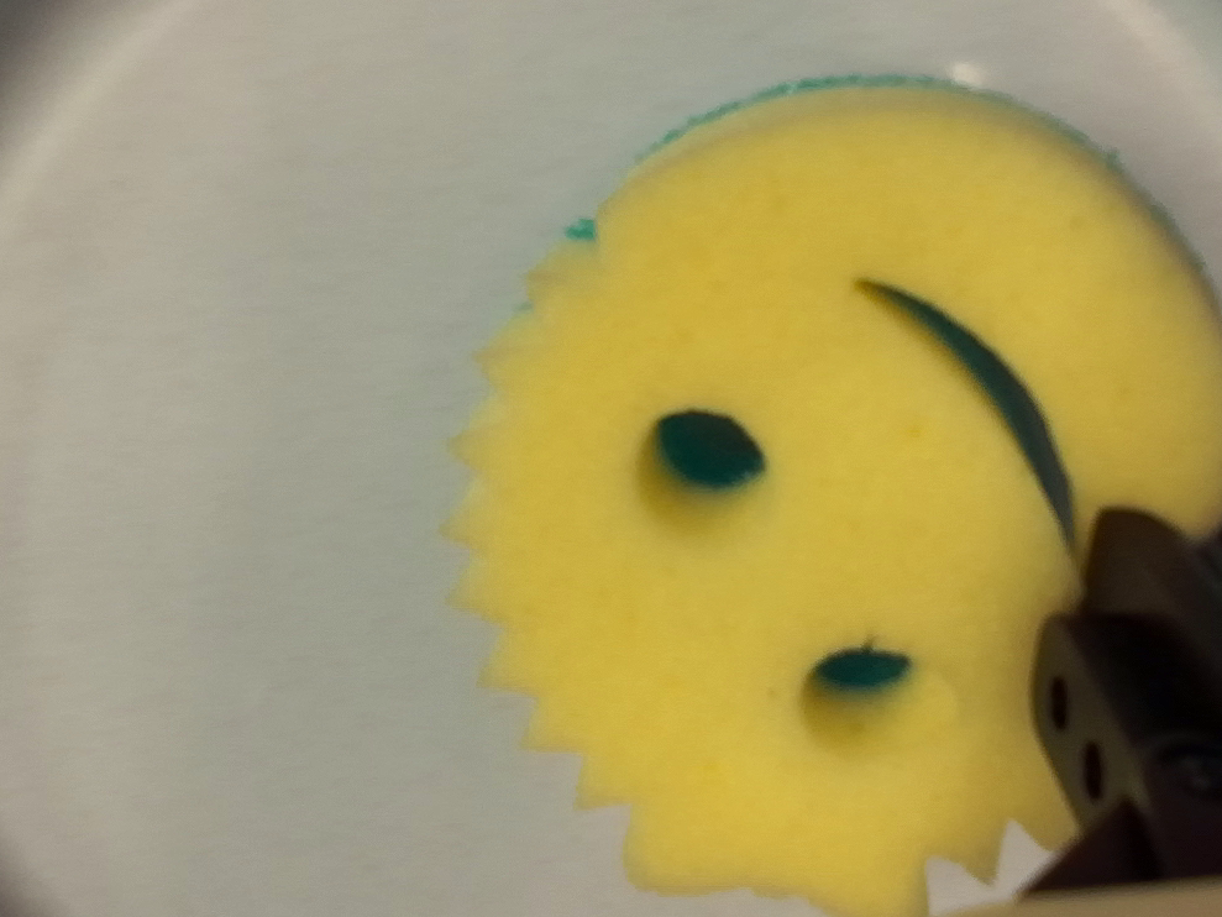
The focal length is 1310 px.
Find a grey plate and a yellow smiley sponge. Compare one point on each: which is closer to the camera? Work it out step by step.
Grey plate: at (146, 207), depth ≈ 17.6 cm
Yellow smiley sponge: at (755, 525), depth ≈ 15.0 cm
Depths: 15.0 < 17.6
Closer: yellow smiley sponge
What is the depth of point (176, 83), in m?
0.170
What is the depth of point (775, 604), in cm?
15.3
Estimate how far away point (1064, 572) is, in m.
0.149
